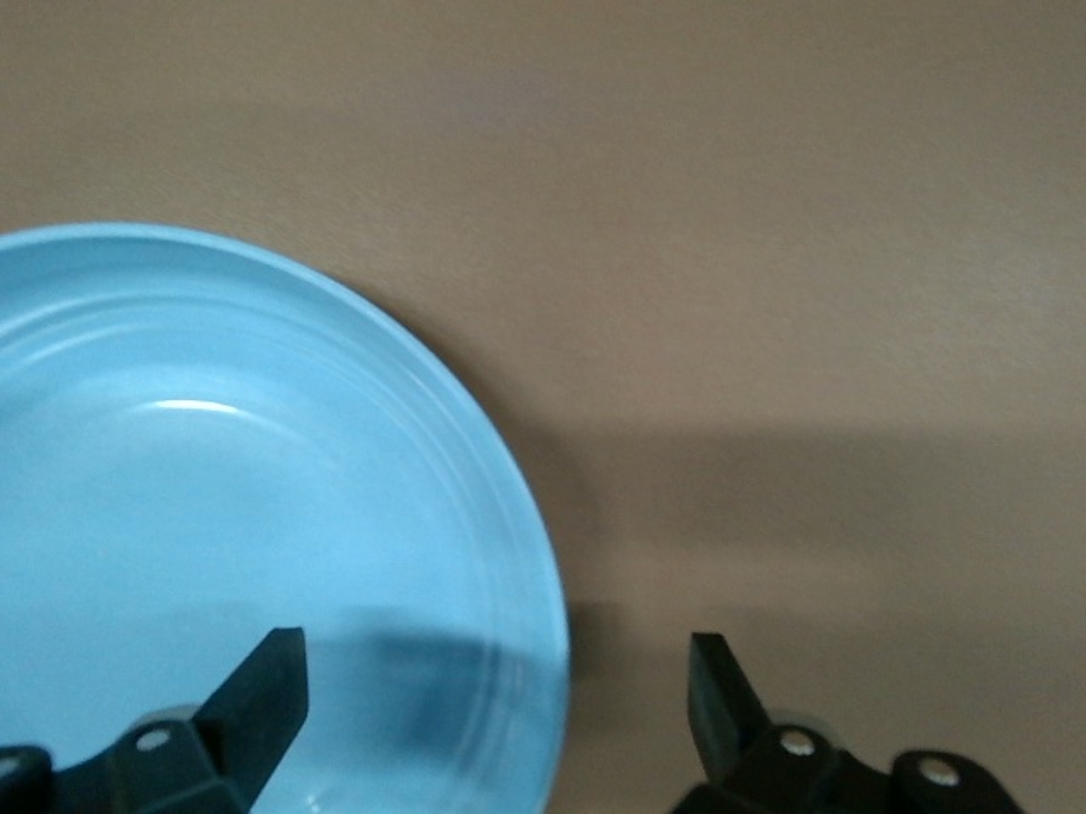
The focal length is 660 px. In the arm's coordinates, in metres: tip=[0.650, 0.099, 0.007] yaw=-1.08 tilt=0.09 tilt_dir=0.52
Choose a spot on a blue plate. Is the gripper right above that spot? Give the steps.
Blue plate: at (240, 457)
Going straight down, the gripper lands at: (504, 648)
Offset right in the image ≈ -0.066 m
Offset up in the image ≈ 0.049 m
Image right, in the arm's axes = (cos(yaw), sin(yaw)) = (cos(-1.08), sin(-1.08)) = (0.471, -0.882)
Image up, in the arm's axes = (-sin(yaw), cos(yaw)) = (0.882, 0.471)
Move = offset right × image right + offset up × image up = -0.066 × (0.471, -0.882) + 0.049 × (0.882, 0.471) = (0.012, 0.081) m
Target = tip + move = (0.650, 0.099) + (0.012, 0.081) = (0.662, 0.180) m
Length of the move = √(0.012² + 0.081²) = 0.082 m
Lined up (within 0.02 m)? 0.082 ≥ 0.02, so no
